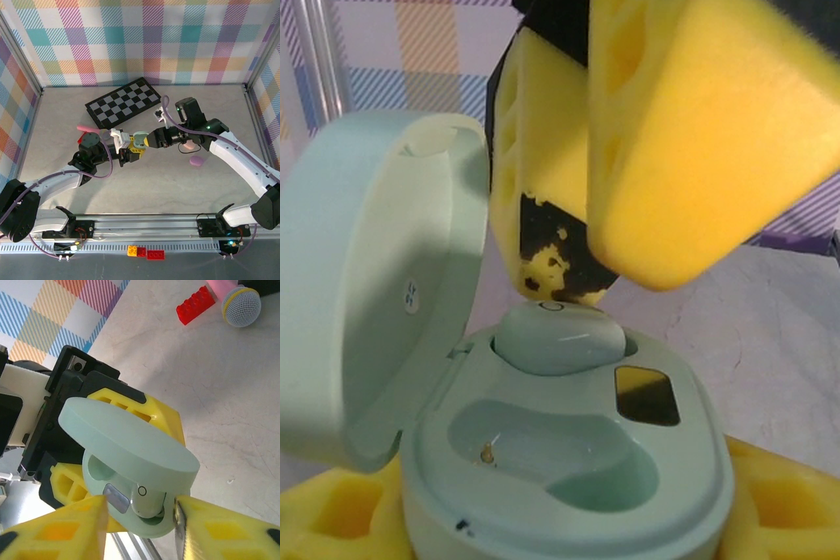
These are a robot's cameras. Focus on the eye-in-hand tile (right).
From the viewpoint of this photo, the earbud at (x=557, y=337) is 0.08 meters away.
